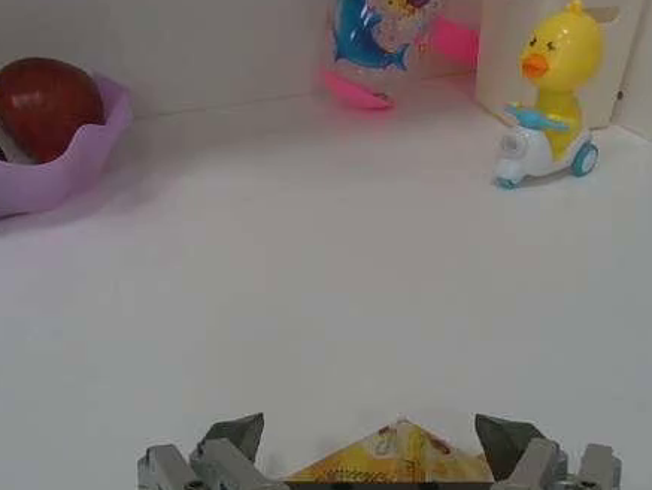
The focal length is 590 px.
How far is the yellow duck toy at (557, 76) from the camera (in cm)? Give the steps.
Physical size ~ 4.3 cm
Opposite edges: (521, 66), (581, 83)
Apparent size = sqrt((581 - 521)**2 + (83 - 66)**2) = 62 px
Distance = focal length * physical size / apparent size = 590 * 4.3 / 62 = 40.9 cm
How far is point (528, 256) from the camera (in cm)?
36.9
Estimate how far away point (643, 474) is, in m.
0.239
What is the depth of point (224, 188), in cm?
45.1
